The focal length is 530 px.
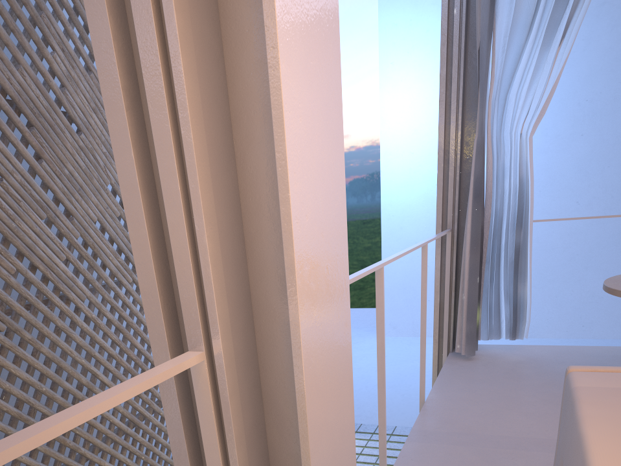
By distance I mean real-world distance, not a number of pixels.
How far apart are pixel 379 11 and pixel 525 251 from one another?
701 cm

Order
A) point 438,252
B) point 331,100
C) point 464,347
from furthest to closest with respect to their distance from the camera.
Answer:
point 438,252, point 464,347, point 331,100

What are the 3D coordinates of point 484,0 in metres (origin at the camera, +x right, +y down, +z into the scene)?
(0.52, -0.64, 1.99)

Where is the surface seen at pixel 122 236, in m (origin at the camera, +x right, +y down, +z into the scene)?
(-0.99, 0.02, 3.01)

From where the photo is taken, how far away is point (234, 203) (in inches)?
21.2

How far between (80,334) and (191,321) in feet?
7.89

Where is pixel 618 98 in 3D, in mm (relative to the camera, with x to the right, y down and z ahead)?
(3739, -1499, 7617)

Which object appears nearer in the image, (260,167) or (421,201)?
(260,167)

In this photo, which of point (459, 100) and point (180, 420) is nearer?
point (180, 420)

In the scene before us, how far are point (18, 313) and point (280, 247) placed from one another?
2.05m

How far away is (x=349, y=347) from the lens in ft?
1.94

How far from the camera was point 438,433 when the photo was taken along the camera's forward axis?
1.40m

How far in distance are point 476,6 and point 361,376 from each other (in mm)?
5153

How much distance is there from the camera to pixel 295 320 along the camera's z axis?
462 millimetres

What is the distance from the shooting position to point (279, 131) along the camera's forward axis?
0.46 m

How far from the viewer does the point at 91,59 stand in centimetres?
312

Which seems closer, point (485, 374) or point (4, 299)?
point (485, 374)

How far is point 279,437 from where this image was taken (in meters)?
0.55

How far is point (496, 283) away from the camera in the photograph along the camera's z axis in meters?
2.18

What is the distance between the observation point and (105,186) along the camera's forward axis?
2937 mm

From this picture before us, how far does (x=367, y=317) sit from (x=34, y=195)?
8.54 meters

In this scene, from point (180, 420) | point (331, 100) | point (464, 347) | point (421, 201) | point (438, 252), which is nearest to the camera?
point (180, 420)

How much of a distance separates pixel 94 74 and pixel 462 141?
1.81 metres
